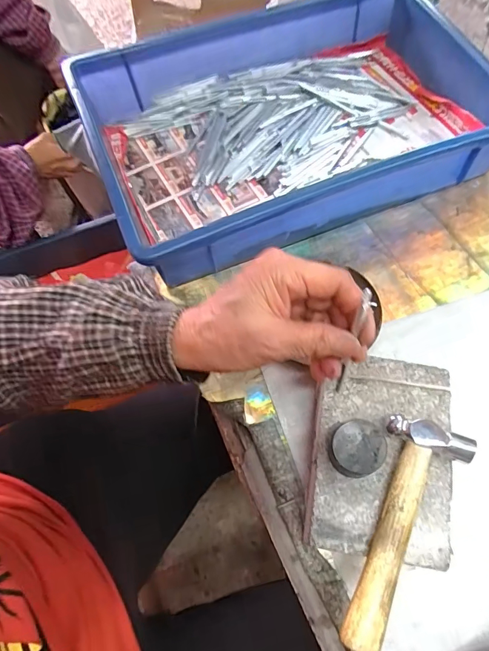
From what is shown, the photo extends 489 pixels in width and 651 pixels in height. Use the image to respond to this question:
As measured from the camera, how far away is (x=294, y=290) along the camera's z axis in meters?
0.237

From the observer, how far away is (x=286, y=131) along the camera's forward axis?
50.3cm

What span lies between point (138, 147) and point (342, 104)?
0.838ft

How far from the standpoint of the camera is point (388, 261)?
1.400 feet

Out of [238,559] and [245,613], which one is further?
[238,559]

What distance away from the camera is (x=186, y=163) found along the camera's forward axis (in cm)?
50.9

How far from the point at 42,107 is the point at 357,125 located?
0.685 metres

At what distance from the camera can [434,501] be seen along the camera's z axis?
0.828 ft

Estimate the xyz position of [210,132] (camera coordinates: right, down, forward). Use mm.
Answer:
(-32, -225, 526)

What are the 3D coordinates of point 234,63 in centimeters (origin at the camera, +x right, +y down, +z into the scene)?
(-0.3, -31.1, 53.9)

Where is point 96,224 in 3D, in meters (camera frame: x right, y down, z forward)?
(-0.245, -0.162, 0.755)

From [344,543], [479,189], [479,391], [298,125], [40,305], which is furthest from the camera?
[298,125]

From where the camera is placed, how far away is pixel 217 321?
237 millimetres

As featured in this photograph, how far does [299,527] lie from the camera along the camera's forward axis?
297mm

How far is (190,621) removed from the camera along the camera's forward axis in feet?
1.230

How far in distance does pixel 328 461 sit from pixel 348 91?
0.471 meters

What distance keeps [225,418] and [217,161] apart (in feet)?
0.998

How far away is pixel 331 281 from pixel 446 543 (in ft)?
0.625

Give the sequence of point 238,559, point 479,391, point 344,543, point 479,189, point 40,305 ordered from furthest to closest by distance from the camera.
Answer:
1. point 238,559
2. point 479,189
3. point 479,391
4. point 40,305
5. point 344,543

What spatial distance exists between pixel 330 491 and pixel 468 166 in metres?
0.376

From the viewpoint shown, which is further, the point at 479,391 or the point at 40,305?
the point at 479,391

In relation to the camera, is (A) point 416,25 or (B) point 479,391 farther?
(A) point 416,25

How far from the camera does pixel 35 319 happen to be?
0.280 m
